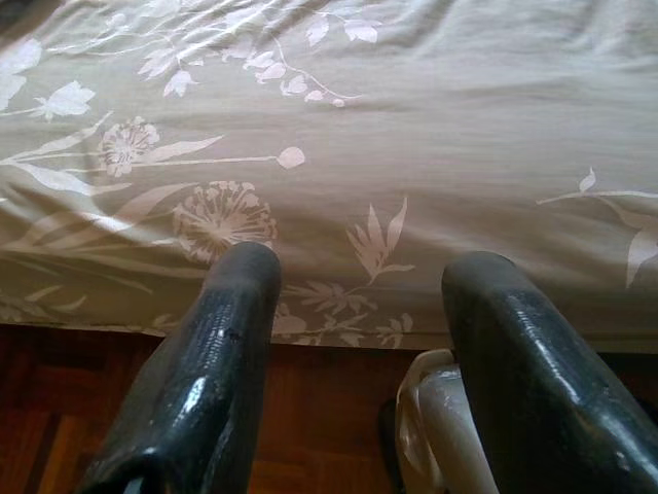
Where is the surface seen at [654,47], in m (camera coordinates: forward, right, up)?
(0.340, 0.271, 0.165)

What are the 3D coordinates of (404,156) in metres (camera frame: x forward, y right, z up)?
(0.325, 0.059, 0.070)

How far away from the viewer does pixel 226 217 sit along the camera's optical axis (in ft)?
1.11

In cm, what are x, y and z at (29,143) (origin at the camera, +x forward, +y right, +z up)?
(37.0, -27.0, 9.2)

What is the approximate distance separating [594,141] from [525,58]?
3.79 inches

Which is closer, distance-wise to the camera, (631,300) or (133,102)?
(631,300)

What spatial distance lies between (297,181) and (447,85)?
0.15 metres

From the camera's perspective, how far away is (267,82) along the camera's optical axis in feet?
1.21

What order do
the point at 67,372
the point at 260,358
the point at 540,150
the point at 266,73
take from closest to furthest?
the point at 260,358
the point at 540,150
the point at 266,73
the point at 67,372

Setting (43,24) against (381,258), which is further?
(43,24)

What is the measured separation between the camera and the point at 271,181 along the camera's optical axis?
0.33 metres

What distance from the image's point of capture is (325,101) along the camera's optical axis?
1.164 ft

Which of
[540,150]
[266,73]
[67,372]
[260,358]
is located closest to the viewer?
[260,358]

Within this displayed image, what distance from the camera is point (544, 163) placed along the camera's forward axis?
308 millimetres

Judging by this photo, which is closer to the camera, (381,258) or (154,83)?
(381,258)

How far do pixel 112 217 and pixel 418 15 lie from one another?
329 millimetres

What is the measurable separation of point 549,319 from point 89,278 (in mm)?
416

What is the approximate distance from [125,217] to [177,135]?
0.08m

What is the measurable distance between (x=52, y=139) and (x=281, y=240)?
9.13 inches

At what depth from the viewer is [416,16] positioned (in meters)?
0.38

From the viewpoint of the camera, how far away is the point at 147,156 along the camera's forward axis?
0.35 meters

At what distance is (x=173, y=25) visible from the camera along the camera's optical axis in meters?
0.41

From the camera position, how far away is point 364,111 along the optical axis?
34.6 cm
